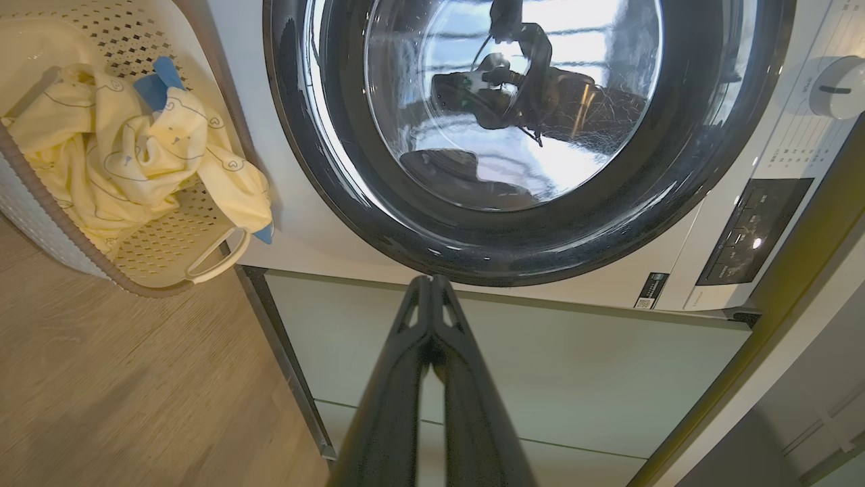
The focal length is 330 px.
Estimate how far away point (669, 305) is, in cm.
43.8
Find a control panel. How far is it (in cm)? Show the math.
Pixel: (750, 233)
Opposite edges: (720, 285), (782, 179)
Size in the image = √((782 - 720)² + (285 - 179)²) = 123 px
Real size ≈ 14.5 cm
Depth = focal length · real size / size in the image = 330 · 14.5 / 123 = 38.9 cm
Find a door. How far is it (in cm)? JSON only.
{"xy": [513, 136], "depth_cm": 38.2}
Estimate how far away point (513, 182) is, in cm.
40.3
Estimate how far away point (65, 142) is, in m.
0.299
